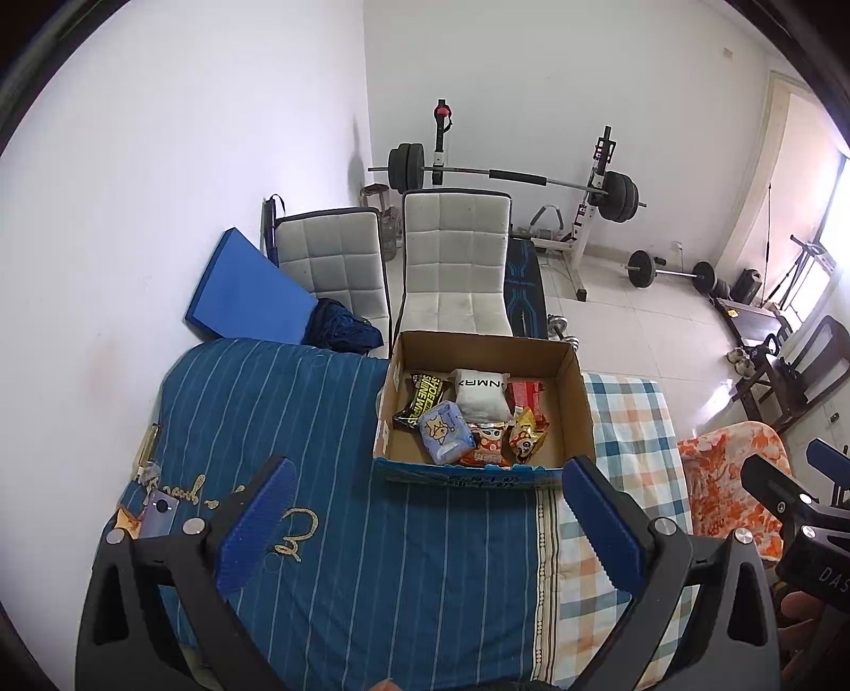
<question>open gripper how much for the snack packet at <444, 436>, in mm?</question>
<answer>I'd estimate 83 millimetres.</answer>
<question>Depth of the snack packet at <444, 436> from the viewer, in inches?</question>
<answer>Looks like 21.6 inches.</answer>
